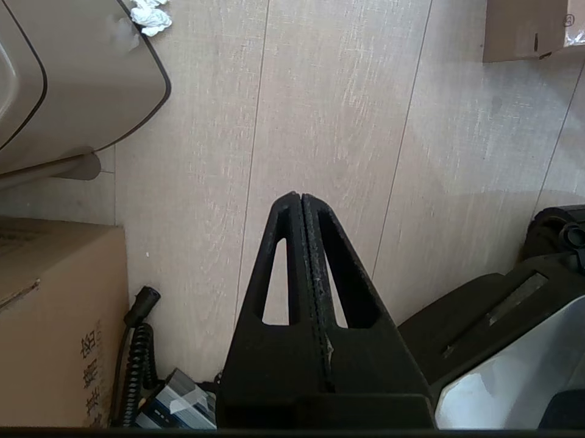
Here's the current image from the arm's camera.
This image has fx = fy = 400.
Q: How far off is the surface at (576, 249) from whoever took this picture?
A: About 41.9 centimetres
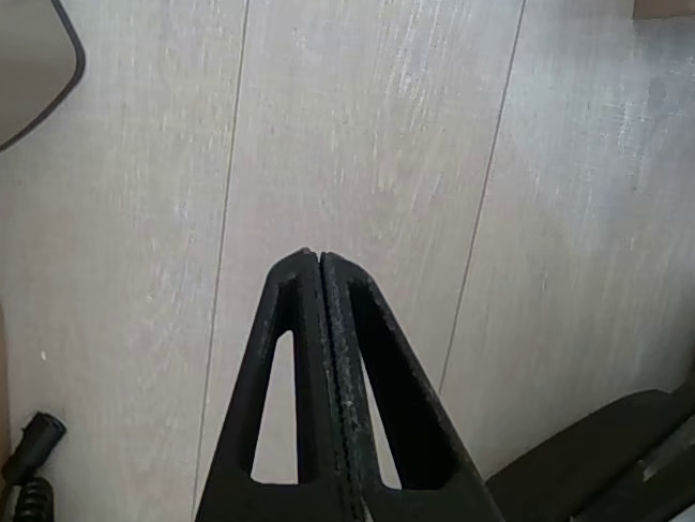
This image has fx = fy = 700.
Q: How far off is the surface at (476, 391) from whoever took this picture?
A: About 58.8 centimetres
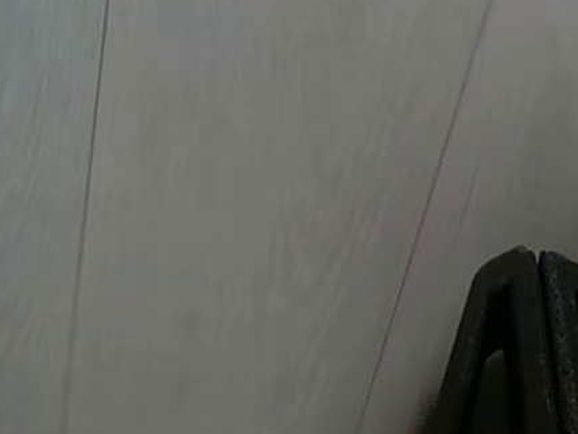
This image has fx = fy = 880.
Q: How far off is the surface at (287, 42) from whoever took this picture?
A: About 48.3 centimetres
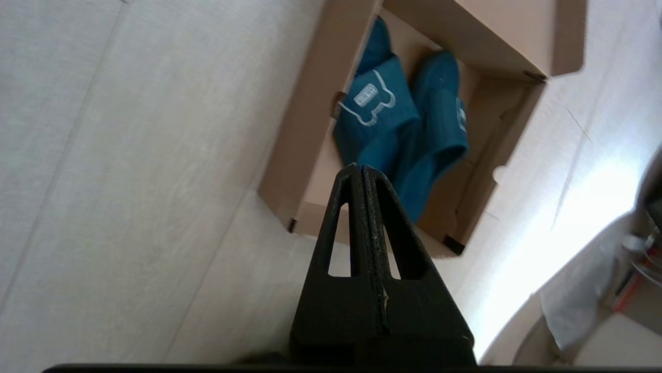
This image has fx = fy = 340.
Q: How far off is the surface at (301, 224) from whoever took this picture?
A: About 38.8 centimetres
